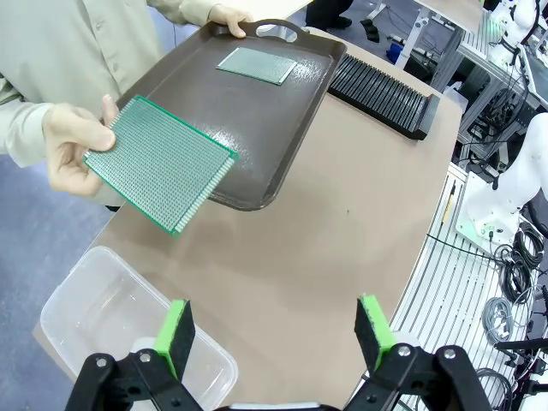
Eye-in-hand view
which of the point at x=407, y=12 and the point at x=252, y=247 does the camera see from farther away Answer: the point at x=407, y=12
If I'm looking through this camera, how far away is the point at x=313, y=55? Answer: 0.519 metres
Which one is farther, camera-wise: the point at x=342, y=282 or the point at x=59, y=288? Answer: the point at x=342, y=282
The point at x=234, y=370 and the point at x=321, y=390: which of them is farther from the lens? Answer: the point at x=321, y=390
